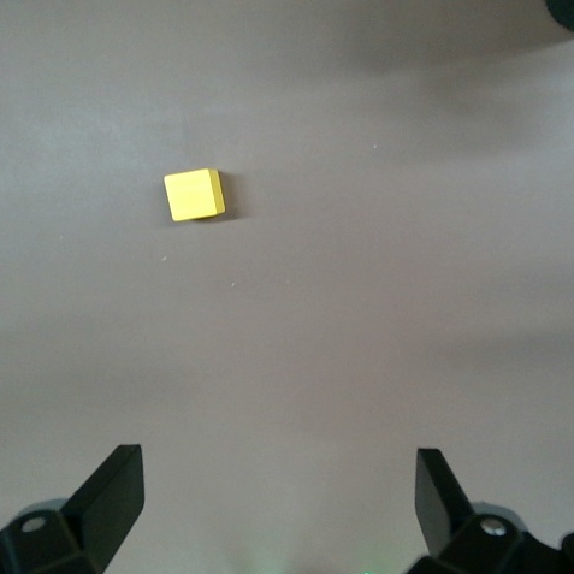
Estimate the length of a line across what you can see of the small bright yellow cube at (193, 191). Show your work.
Actual span ≈ 5.1 cm
Edge pixels: (190, 171), (198, 218)
Span in the image = √((198 − 190)² + (218 − 171)²) = 48 px
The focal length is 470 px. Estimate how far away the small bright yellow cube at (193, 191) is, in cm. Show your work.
Depth = focal length × actual span / span in the image = 470 × 5.1 / 48 = 49.9 cm
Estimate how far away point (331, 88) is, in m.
0.518
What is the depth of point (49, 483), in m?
0.653
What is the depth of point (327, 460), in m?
0.622
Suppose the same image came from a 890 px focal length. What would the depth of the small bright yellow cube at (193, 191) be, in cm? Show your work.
Depth = focal length × actual span / span in the image = 890 × 5.1 / 48 = 94.6 cm
